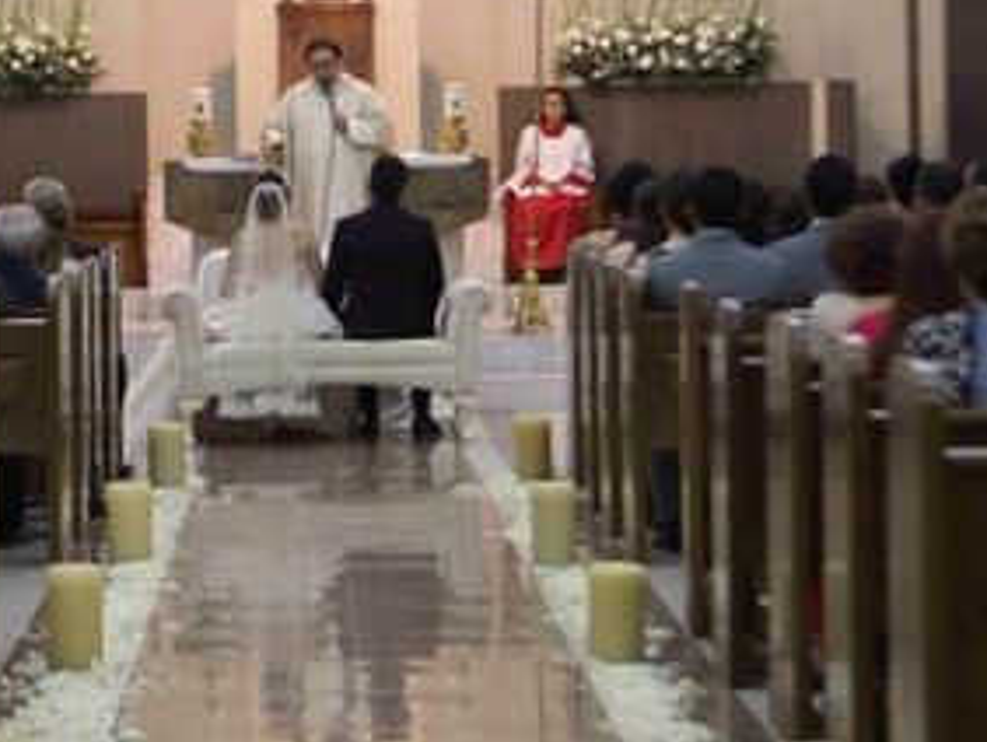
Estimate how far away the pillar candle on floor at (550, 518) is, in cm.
833.6
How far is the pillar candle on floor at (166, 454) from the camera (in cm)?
1014.8
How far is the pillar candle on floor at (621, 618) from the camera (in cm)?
689.1
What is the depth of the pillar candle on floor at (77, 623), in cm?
690.6
